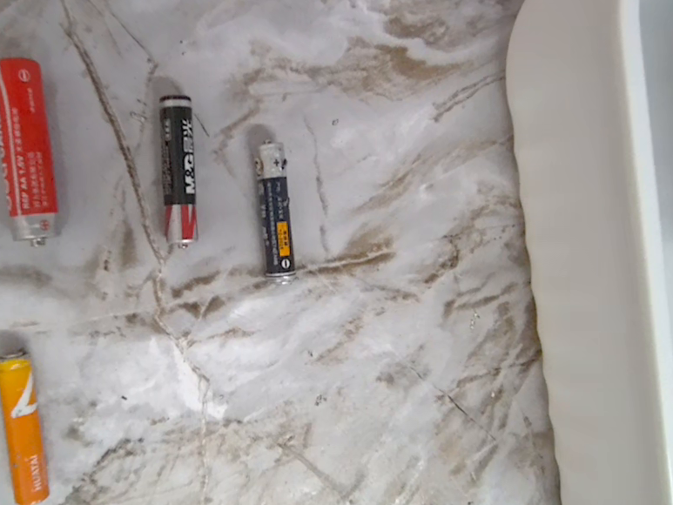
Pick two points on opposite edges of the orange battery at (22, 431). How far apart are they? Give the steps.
Physical span ≈ 4.3 cm
Endpoints: (12, 354), (33, 503)
Span in the image = sqrt((33 - 12)^2 + (503 - 354)^2) = 150 px
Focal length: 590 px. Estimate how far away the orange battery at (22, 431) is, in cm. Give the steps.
Depth = focal length * physical span / span in the image = 590 * 4.3 / 150 = 16.9 cm
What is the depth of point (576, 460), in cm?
20.6
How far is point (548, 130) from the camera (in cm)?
18.3
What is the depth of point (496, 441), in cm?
22.5
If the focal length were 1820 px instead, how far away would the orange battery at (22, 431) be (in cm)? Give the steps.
Depth = focal length * physical span / span in the image = 1820 * 4.3 / 150 = 52.2 cm
